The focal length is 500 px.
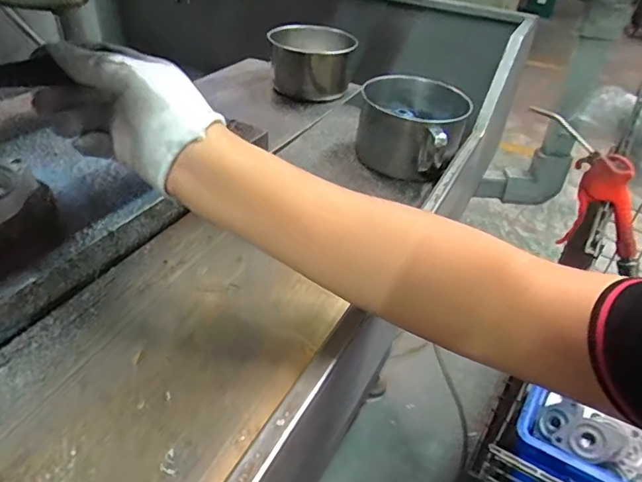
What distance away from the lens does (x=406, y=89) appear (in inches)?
27.14

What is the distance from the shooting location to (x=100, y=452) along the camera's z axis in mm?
305

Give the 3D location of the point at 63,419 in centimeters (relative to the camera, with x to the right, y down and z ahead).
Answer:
(-16.4, 11.4, 31.7)

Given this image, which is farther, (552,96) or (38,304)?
(552,96)

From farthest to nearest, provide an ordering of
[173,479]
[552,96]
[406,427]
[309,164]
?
[406,427]
[552,96]
[309,164]
[173,479]

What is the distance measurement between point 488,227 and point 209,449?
7.078 ft

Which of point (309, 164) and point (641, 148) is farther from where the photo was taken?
point (641, 148)

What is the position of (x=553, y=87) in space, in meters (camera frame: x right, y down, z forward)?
(0.525, -0.347, 1.123)

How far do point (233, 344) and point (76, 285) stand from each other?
14.2 centimetres

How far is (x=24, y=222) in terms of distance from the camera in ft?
1.32

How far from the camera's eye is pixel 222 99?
0.86 m

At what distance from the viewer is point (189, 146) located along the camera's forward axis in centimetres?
30.4

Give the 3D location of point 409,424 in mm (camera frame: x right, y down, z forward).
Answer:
(232, 481, 1303)

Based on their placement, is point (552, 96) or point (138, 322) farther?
point (552, 96)

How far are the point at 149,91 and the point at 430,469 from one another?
1.17 meters

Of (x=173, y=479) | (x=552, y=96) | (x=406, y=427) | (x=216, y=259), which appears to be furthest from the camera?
(x=406, y=427)

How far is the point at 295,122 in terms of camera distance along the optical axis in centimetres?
74.7

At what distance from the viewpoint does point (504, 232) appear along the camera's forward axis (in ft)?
7.46

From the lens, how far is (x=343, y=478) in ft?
3.88

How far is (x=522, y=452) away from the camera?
75.8 centimetres

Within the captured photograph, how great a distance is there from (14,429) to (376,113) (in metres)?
0.47

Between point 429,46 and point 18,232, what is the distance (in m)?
0.86

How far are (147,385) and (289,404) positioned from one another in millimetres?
101
